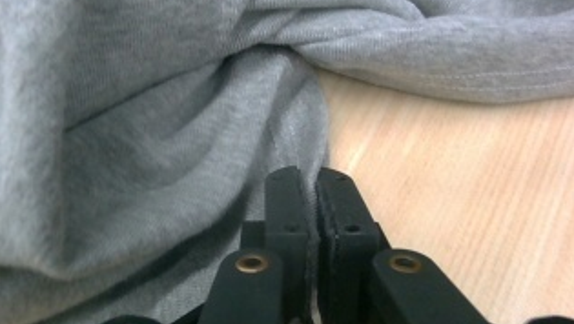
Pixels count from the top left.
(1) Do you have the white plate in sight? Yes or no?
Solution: No
(2) So how far away from us is the spot at pixel x=256, y=248 in this picture? I need it in centimetres. Round it. Leave out the unit.
Solution: 7
(3) Would you say the spot at pixel x=31, y=164 is behind the spot at pixel x=307, y=35, depth-wise, from the camera's view? Yes or no?
Solution: No
(4) At which pixel can you see the grey fabric, and how far away, in centimetres? Write 'can't see it' for anything that's not in the picture.
Solution: x=108, y=95, 9 centimetres
